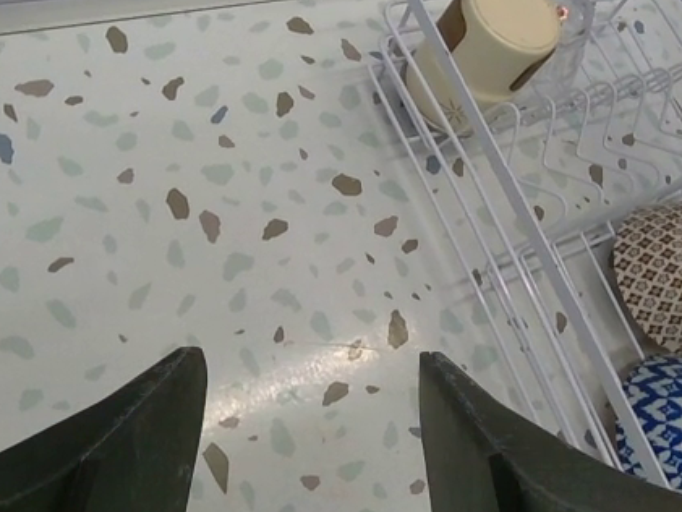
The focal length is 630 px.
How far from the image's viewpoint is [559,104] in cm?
51.6

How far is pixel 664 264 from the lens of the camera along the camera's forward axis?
1.366 ft

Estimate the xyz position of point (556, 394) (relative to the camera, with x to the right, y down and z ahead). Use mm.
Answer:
(146, 94, 425)

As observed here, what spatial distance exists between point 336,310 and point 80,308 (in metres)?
0.15

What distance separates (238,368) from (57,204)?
13.9 centimetres

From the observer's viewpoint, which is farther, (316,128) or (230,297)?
(316,128)

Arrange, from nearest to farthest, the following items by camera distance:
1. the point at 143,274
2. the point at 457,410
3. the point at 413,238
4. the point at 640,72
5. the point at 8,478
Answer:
1. the point at 8,478
2. the point at 457,410
3. the point at 143,274
4. the point at 413,238
5. the point at 640,72

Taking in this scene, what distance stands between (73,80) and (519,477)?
38.7cm

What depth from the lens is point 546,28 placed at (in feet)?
1.24

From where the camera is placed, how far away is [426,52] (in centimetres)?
41.5

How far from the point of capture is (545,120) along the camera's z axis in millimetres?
509

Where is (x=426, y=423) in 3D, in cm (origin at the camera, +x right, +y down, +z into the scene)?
(1.8, 3.6, 13.3)

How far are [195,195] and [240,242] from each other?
4.0 cm

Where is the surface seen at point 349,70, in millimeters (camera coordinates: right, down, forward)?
(6, -135, 460)

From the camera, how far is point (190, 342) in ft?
1.17

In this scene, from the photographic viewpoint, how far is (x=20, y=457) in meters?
0.08

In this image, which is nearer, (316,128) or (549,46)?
(549,46)

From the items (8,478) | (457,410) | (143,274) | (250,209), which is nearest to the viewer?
(8,478)

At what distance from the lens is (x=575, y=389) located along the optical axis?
0.43 m

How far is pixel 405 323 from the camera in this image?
0.41m

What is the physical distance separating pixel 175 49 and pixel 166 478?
36.1 centimetres

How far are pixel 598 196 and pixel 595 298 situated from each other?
8.8 cm

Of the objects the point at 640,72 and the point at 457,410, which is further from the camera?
the point at 640,72
